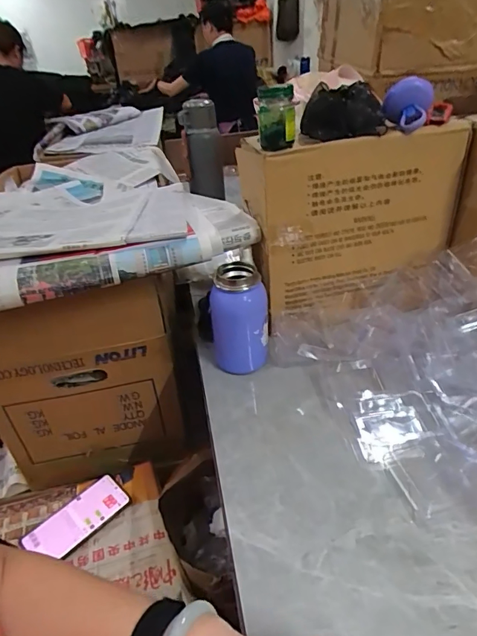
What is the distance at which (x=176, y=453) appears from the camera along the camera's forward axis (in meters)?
0.850

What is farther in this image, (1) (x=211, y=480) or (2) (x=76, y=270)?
(1) (x=211, y=480)

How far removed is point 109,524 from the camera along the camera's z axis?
2.293ft

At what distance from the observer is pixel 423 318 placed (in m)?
0.562

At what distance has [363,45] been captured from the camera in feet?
3.281

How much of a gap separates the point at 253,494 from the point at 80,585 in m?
0.180

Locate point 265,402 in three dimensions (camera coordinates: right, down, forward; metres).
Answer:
(0.035, 0.110, 0.546)

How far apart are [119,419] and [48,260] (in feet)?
1.191

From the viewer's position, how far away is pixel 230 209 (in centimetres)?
65.5

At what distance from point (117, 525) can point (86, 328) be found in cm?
33.0

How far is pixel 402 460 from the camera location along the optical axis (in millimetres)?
456

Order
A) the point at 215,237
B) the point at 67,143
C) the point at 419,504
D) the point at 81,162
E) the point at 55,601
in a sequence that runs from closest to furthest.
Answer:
the point at 55,601, the point at 419,504, the point at 215,237, the point at 81,162, the point at 67,143

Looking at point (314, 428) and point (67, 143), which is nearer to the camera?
point (314, 428)

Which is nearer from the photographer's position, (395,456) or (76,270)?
(395,456)

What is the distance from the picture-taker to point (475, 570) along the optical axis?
0.363 m

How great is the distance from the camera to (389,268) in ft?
2.094

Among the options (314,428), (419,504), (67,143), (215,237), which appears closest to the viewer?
(419,504)

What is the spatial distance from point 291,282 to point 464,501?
1.109 feet

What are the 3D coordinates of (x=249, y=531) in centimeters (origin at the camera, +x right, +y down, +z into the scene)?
(1.1, 20.2, 40.1)

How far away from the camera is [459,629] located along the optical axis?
32.9cm

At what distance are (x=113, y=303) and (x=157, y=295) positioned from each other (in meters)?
0.070

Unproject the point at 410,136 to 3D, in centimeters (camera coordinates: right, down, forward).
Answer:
(22.2, -23.5, 54.7)

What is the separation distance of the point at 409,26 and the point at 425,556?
2.454 ft
